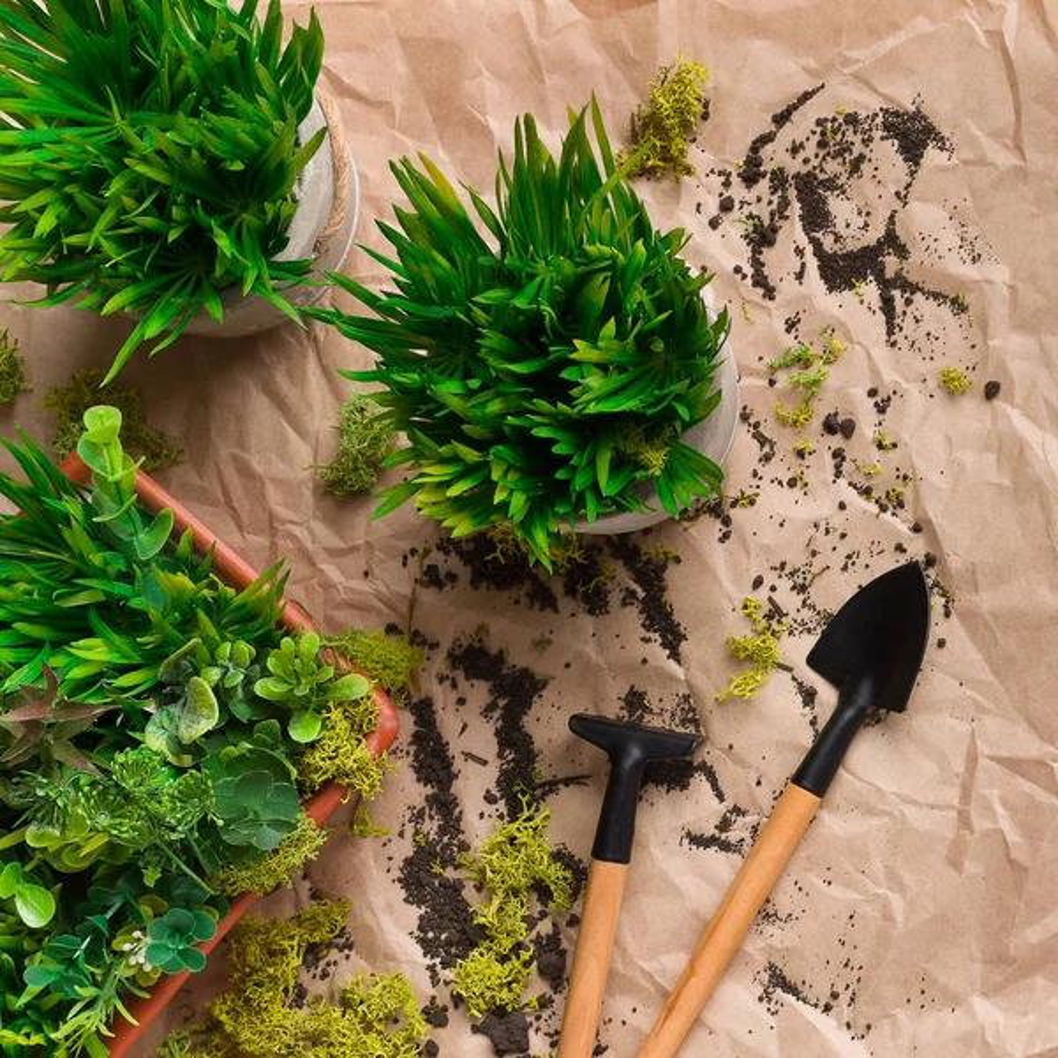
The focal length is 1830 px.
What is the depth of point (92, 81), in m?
0.581
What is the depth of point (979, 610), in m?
0.643
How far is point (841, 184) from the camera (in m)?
0.652
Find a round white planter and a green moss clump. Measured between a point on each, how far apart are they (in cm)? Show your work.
Round white planter: at (298, 242), depth ≈ 61.2 cm
Green moss clump: at (510, 910), depth ≈ 64.7 cm
Difference across the image ≈ 24.1 cm
Depth difference = 64.7 - 61.2 = 3.5 cm
Total distance = sqrt(difference across the image^2 + depth difference^2) = sqrt(24.1^2 + 3.5^2) = 24.4 cm
